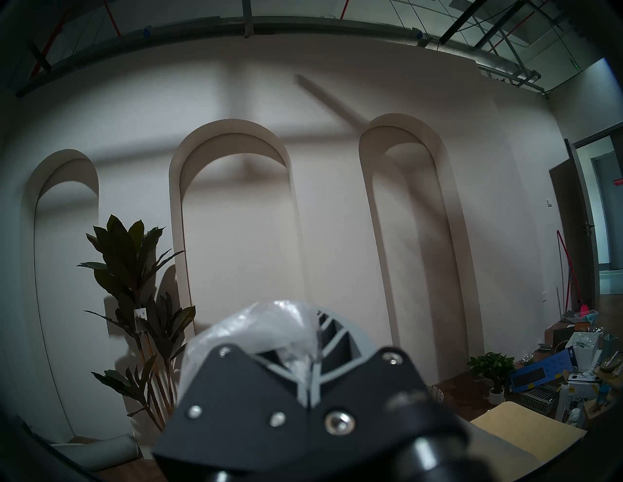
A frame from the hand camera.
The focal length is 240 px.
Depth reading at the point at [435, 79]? 1.88 m from the camera.
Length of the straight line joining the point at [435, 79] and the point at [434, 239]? It comes to 1.45 m.
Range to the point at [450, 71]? Roughly 1.93 m.
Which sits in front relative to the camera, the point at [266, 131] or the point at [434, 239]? Should be the point at [266, 131].
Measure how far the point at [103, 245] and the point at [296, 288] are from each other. I get 1.15 m.
